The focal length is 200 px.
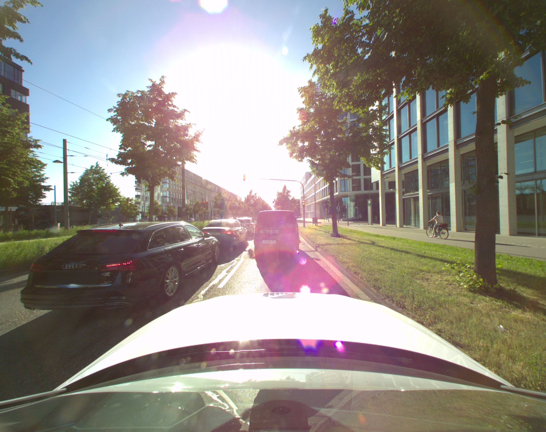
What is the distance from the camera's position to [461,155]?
16.6m

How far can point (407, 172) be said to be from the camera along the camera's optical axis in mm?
25459

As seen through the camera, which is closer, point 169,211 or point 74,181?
point 74,181

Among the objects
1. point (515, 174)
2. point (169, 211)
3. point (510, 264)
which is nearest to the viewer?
point (510, 264)

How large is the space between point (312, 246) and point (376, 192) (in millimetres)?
43261

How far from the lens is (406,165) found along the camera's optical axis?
23.3m

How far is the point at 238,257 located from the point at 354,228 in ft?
69.3

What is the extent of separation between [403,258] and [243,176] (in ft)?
63.7

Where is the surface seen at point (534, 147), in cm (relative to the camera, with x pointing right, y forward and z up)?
(1653, 1309, 423)

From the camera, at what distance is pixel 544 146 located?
509 inches

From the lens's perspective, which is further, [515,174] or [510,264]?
[515,174]

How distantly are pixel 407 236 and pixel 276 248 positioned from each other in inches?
481

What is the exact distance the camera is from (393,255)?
7.02 meters

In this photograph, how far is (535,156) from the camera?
13.1 m

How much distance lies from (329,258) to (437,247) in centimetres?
555

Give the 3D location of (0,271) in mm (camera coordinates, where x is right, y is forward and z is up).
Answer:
(-7333, 5419, -1491)

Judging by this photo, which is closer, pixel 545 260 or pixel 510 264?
pixel 510 264

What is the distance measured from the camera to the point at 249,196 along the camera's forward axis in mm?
68969

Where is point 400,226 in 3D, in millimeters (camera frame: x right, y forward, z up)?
(14798, 24443, -1423)

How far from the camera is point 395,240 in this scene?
1185cm

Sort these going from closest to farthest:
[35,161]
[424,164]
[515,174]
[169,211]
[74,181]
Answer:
[515,174]
[35,161]
[424,164]
[74,181]
[169,211]

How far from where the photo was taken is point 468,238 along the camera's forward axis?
12.6 meters

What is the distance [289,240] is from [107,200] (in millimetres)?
25436
